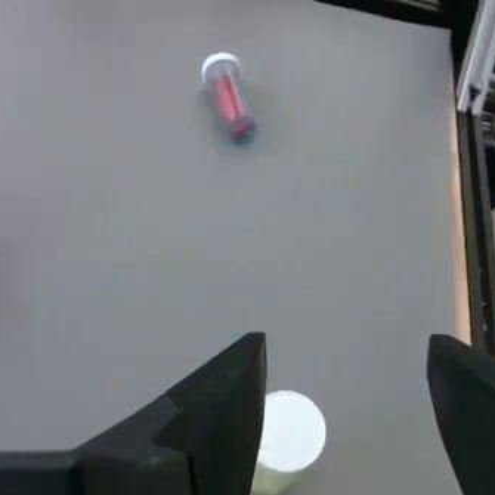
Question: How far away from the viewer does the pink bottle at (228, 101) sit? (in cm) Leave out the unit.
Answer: 28.0

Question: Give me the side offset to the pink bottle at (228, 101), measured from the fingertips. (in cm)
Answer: left: 5.6

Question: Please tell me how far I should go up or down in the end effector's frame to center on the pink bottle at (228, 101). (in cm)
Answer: up: 5.3

